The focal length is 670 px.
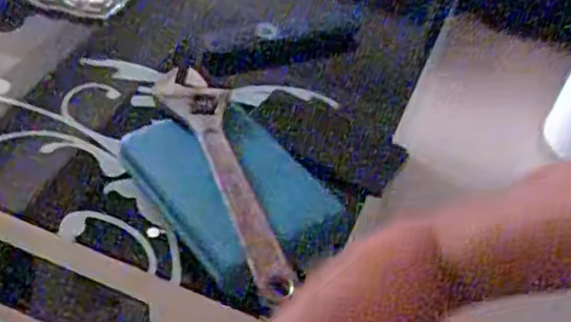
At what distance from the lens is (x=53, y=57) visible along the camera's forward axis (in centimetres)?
90.3

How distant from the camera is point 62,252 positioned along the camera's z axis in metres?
0.596

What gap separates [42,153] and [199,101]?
0.163 metres

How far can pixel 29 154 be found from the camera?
64.9 cm

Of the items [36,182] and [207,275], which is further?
[36,182]

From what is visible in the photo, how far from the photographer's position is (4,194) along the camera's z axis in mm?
614

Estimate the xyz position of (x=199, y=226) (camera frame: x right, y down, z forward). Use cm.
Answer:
(-7.3, 5.5, 56.2)

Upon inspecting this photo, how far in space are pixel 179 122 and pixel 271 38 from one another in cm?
25.8

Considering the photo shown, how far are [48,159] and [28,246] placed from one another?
9.0 centimetres

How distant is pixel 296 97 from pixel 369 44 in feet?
0.332

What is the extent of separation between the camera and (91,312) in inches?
27.76

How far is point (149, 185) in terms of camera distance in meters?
0.608

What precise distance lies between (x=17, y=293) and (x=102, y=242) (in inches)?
8.41

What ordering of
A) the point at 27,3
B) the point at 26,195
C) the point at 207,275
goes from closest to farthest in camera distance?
1. the point at 207,275
2. the point at 26,195
3. the point at 27,3

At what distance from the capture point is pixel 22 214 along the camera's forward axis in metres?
0.604

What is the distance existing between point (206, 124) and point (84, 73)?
193mm

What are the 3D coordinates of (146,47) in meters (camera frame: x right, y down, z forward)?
(-0.185, -0.151, 0.896)

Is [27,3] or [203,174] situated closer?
[203,174]

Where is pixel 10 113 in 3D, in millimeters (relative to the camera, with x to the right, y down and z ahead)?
(-279, -48, 677)

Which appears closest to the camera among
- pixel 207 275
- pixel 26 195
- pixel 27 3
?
pixel 207 275

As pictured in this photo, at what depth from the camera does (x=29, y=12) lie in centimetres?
82.7

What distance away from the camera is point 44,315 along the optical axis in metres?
0.730

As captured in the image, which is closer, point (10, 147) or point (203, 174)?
point (203, 174)
